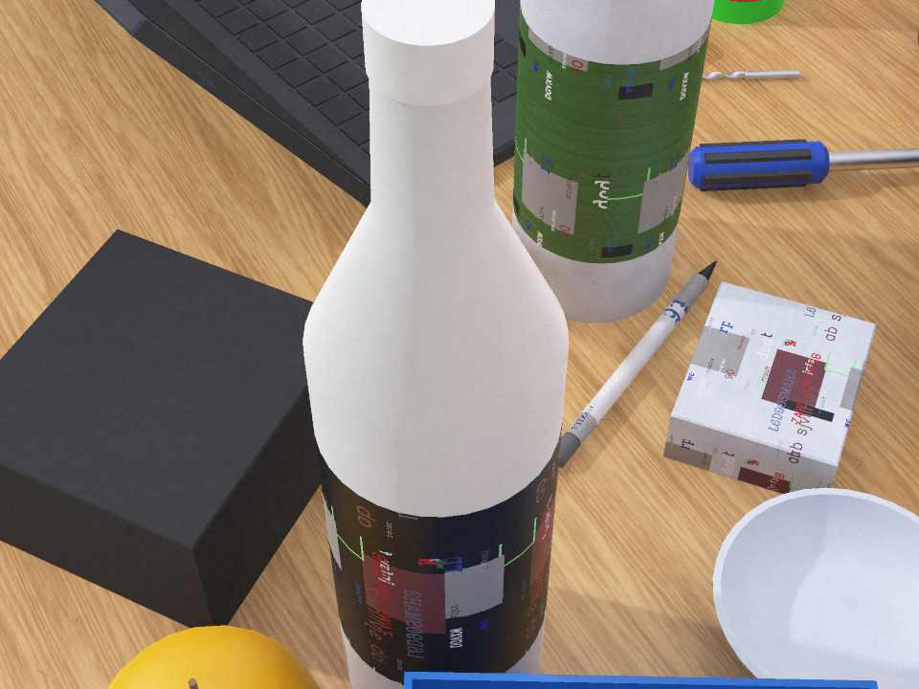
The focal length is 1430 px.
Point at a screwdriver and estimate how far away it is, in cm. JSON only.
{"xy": [783, 164], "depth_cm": 69.8}
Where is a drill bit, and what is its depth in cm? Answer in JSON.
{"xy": [754, 75], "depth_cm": 76.4}
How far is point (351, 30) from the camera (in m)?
0.776
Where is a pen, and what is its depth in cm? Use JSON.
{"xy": [633, 365], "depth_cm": 63.0}
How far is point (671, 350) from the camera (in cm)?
64.6
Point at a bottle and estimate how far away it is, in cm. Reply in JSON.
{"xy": [436, 374], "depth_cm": 37.4}
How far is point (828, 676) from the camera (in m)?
0.538
